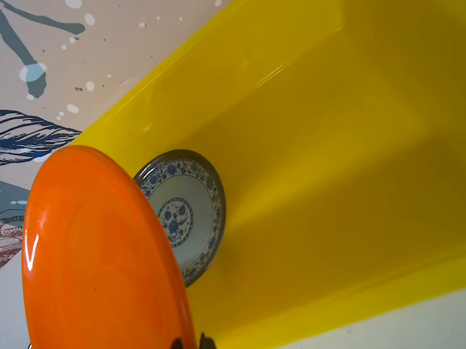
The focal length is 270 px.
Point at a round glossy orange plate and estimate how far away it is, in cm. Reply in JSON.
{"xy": [105, 296], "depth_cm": 14.0}
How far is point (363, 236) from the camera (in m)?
0.222
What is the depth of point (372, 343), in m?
0.205
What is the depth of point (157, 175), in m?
0.322
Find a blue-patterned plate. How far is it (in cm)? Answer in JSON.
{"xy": [179, 182], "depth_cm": 31.1}
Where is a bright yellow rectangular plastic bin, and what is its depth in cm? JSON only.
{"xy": [371, 96], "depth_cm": 24.3}
